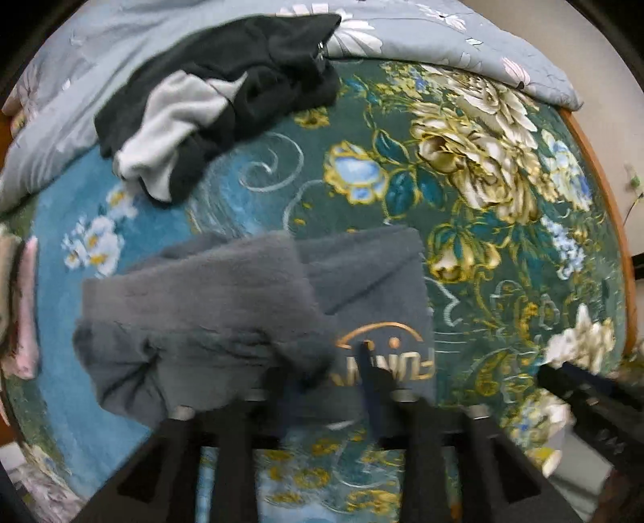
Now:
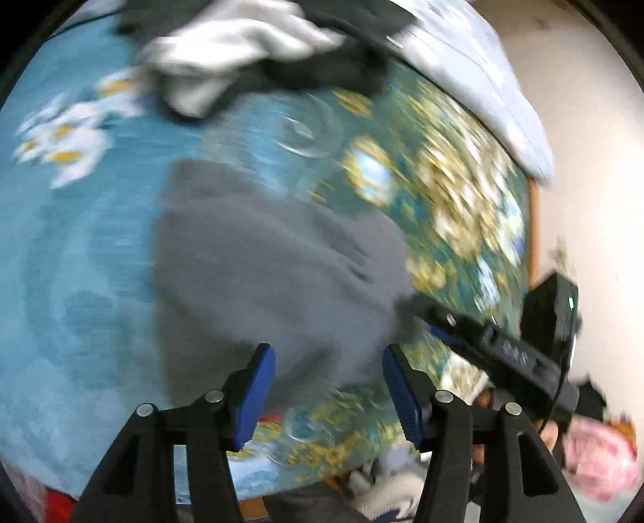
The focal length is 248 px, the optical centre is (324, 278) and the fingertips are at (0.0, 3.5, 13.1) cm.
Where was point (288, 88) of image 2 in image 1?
[247, 137]
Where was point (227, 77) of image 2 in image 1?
[170, 160]
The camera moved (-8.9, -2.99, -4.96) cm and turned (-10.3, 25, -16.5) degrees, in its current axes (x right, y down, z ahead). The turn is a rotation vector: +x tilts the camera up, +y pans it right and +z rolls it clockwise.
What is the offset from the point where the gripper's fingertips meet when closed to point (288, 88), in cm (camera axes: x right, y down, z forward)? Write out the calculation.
Same point in image 1: (247, 137)
Lens distortion: large, but it has little effect on this depth
With the camera's turn undone = (247, 137) rotated by (10.3, -25, 16.5) degrees = (152, -23)
Parallax in x = 152 - 288 = -136 px
Pixels from centre = 152 - 324 = -172 px
Depth = (focal length · move right - pixels from centre · move ahead) / parallax = (248 · (-8.9) - (-172) · (-4.96)) / (-136) = (-2207.2 - 853.12) / (-136) = -3060.32 / (-136) = 22.5 cm
Right of the camera ≈ -4.2 cm
Down from the camera ≈ -22.3 cm
Offset = (right, down, depth) - fingertips = (-4.2, -22.3, 22.5) - (0.0, 3.5, 13.1) = (-4.2, -25.8, 9.4) cm
Between the fingers? no
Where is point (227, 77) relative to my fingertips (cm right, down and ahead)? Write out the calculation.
Same point in image 1: (170, 160)
Lens distortion: too large to triangulate
Depth ≈ 15.3 cm
Right of the camera ≈ -8.7 cm
Down from the camera ≈ -18.0 cm
Offset = (right, down, depth) - fingertips = (-8.7, -18.0, 15.3) - (0.0, 3.5, 13.1) = (-8.7, -21.5, 2.2) cm
Between the fingers? no
